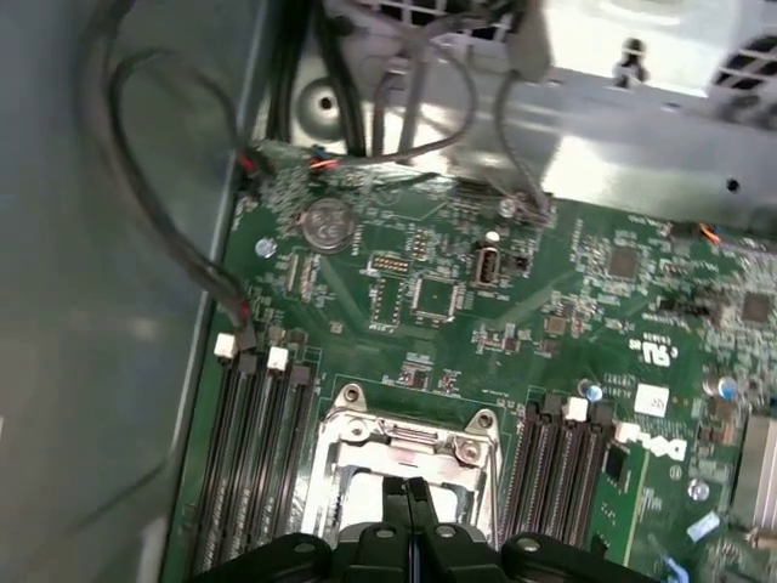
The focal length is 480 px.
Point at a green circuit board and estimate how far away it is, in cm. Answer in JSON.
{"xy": [546, 305], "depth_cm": 19.8}
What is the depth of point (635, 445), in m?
0.181
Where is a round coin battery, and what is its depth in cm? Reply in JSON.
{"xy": [327, 220], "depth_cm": 19.2}
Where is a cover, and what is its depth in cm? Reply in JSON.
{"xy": [402, 440], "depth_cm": 19.1}
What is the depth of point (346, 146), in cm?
21.1
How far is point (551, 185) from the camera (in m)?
0.213
